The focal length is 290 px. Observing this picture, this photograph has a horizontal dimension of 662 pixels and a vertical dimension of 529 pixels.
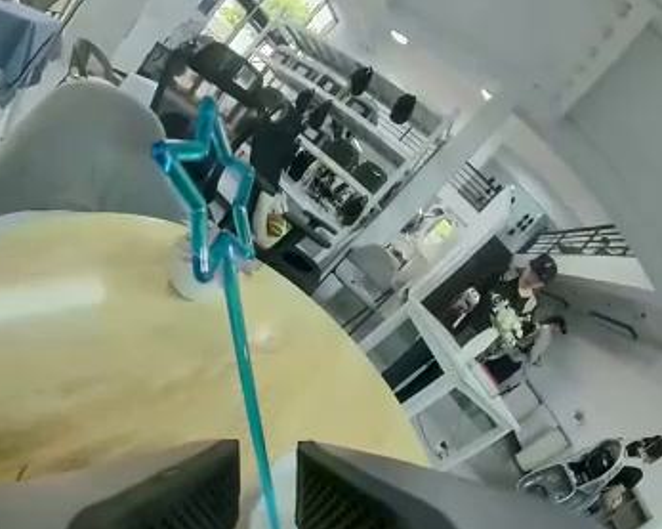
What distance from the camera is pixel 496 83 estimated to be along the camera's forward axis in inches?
100.98

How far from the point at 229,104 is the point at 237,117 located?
0.074 meters

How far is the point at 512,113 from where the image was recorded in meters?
2.589

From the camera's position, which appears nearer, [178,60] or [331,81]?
[178,60]

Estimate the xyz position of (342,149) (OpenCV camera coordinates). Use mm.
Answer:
(129, -1092, 2738)

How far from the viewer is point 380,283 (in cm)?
257.6

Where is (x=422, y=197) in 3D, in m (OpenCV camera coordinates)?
(0.859, -0.625, 2.720)

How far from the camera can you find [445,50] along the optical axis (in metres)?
2.740

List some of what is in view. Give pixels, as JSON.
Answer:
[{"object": "stick", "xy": [245, 386]}]

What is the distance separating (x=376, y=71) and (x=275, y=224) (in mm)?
1833

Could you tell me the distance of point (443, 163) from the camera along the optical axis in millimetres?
2684

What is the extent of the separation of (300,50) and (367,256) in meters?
2.248

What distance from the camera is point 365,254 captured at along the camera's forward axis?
8.753 ft

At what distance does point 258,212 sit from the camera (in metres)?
1.368

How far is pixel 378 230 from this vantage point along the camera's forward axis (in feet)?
9.175

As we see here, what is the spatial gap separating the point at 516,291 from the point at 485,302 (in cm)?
27.3
